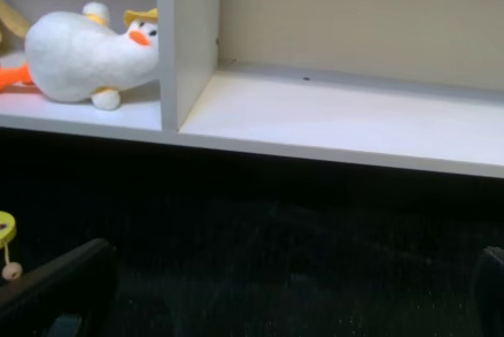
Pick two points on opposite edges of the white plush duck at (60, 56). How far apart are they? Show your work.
Actual size ≈ 7.4 cm
Edges: (56, 100), (66, 12)
Size in the image = √((66 - 56)² + (100 - 12)²) = 89 px
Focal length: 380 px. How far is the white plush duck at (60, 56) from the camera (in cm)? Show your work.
Depth = focal length · actual size / size in the image = 380 · 7.4 / 89 = 31.6 cm
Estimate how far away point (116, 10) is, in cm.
43.1
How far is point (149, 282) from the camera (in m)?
0.277
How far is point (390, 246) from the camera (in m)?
0.334
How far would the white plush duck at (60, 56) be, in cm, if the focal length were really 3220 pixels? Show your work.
Depth = focal length · actual size / size in the image = 3220 · 7.4 / 89 = 267.7 cm
